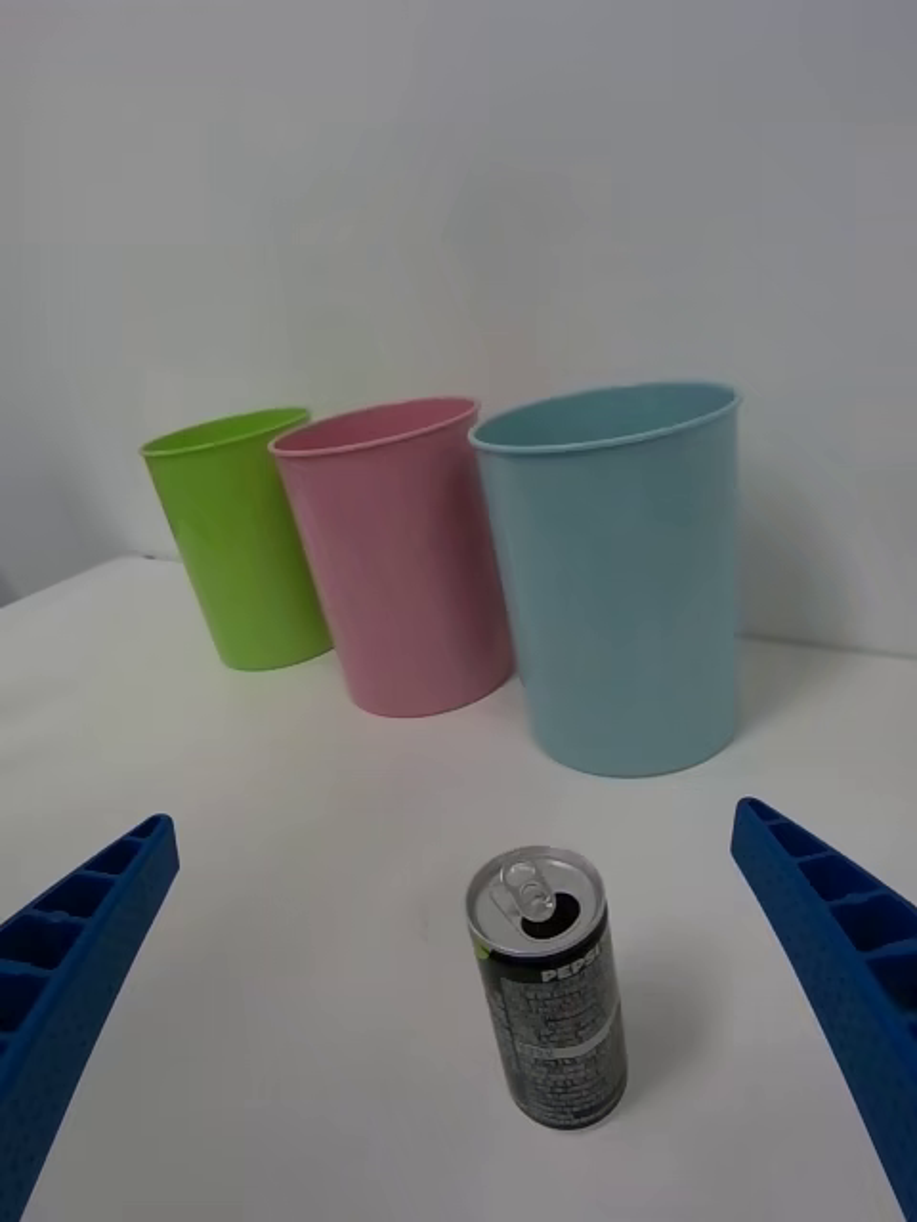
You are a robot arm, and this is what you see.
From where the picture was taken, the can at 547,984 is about 0.26 meters away.
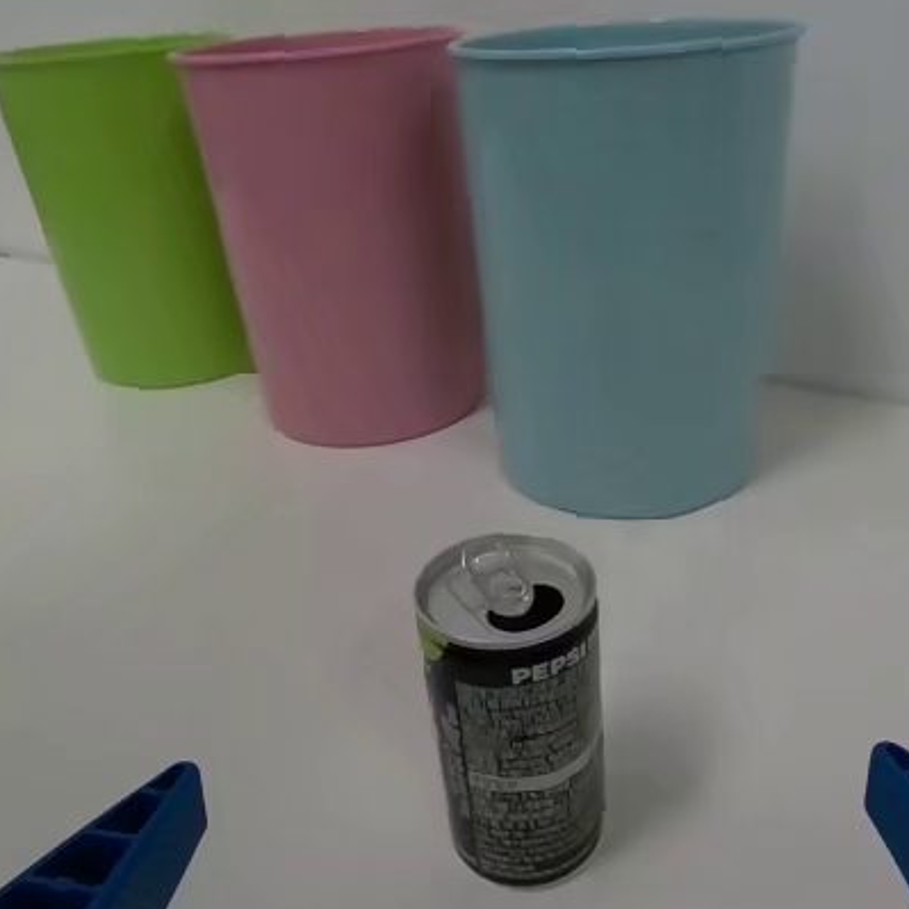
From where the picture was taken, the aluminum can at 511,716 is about 0.25 meters away.
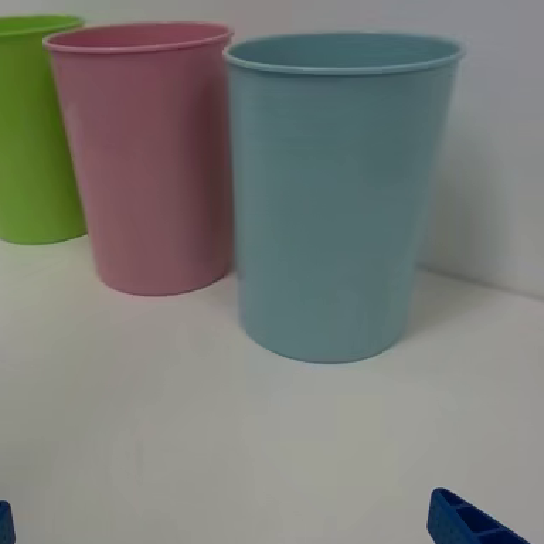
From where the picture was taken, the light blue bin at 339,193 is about 0.37 meters away.
